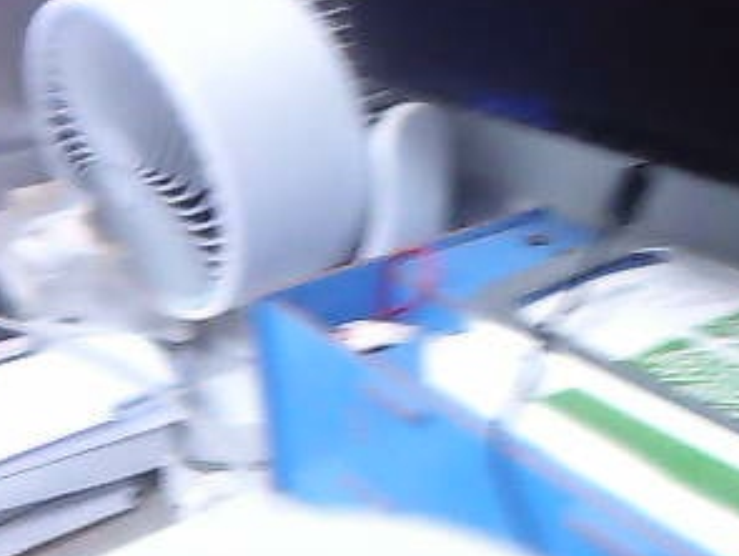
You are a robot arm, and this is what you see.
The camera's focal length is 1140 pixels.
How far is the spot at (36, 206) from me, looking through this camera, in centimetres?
That's 81.5 centimetres.
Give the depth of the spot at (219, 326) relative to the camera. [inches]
Approximately 28.3 inches.
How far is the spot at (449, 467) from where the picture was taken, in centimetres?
47.6 centimetres, roughly.
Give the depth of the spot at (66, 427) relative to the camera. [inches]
Estimated at 25.9 inches.
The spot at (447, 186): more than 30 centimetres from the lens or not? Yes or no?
Yes
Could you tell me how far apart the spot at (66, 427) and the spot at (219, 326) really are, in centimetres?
About 10.9 centimetres apart.
